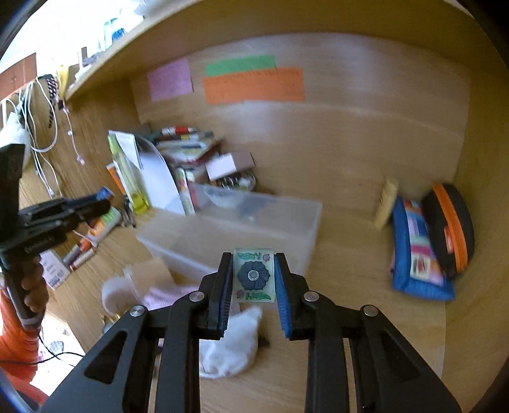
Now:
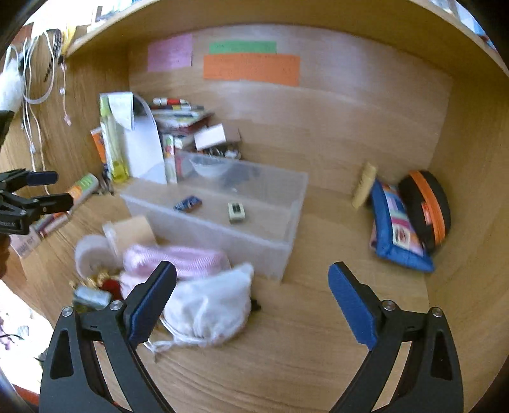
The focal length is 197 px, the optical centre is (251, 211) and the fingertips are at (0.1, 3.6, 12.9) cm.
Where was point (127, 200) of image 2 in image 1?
[144, 243]
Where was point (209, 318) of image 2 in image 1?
[216, 359]
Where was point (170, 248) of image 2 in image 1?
[186, 289]
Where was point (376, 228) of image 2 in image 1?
[395, 256]
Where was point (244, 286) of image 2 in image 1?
[250, 330]
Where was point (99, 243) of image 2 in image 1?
[121, 285]
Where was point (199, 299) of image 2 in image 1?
[207, 344]
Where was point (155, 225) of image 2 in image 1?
[171, 265]
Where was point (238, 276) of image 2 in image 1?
[244, 320]
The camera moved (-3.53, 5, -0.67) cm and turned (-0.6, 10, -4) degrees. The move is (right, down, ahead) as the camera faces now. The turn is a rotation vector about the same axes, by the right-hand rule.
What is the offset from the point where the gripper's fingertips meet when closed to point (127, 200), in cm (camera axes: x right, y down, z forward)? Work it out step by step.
Match in image 1: (144, 243)
Lens distortion: too large to triangulate
Depth by eye ≈ 24.7 cm
Right of the camera ≈ -18.2 cm
Down from the camera ≈ -1.5 cm
From the fingertips = (right, down, depth) − fingertips = (-18.2, -1.5, 24.7) − (0.1, 3.6, 12.9) = (-18.3, -5.1, 11.8) cm
Would the fingertips close on that exact spot? no
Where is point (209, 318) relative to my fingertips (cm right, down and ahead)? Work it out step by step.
Match in image 1: (216, 359)
Lens distortion: too large to triangulate
Depth by eye ≈ 15.6 cm
Right of the camera ≈ -3.8 cm
Down from the camera ≈ 9.7 cm
From the fingertips = (right, down, depth) − fingertips = (-3.8, 9.7, 15.6) − (0.1, 3.6, 12.9) = (-3.9, 6.1, 2.7) cm
Would the fingertips close on that exact spot? no
